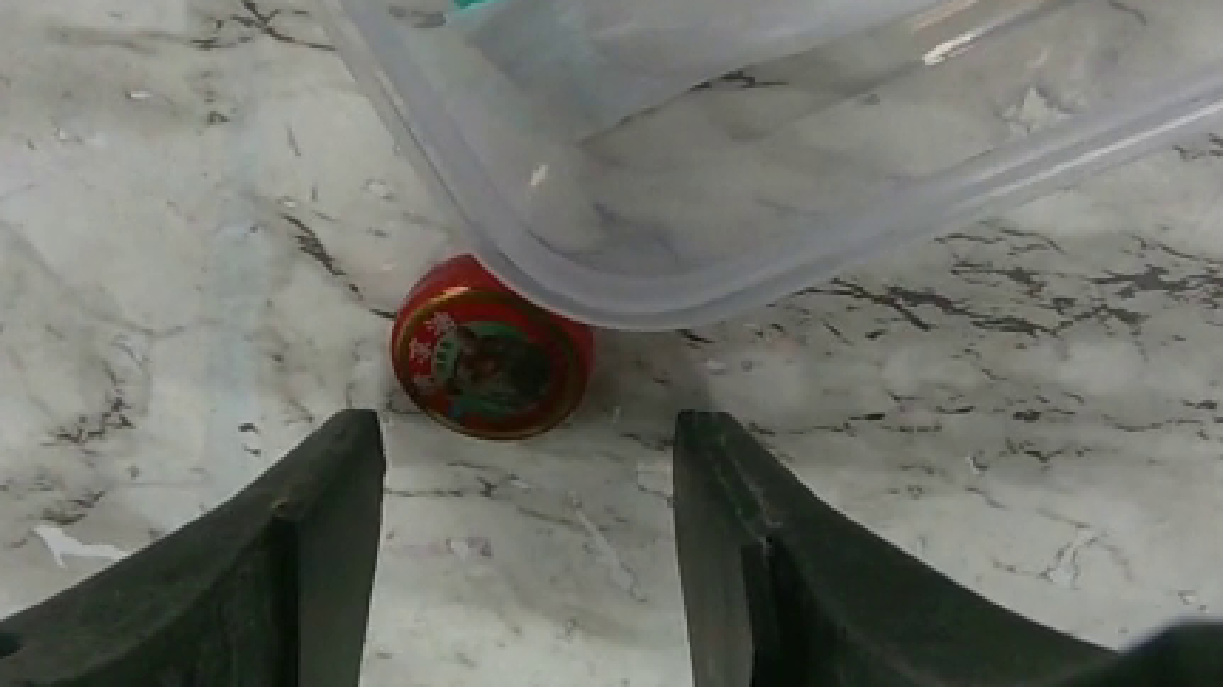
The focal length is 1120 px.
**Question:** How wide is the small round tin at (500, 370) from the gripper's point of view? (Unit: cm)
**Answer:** approx. 2.6 centimetres

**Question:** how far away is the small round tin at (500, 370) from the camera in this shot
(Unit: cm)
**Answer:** approx. 14.3 centimetres

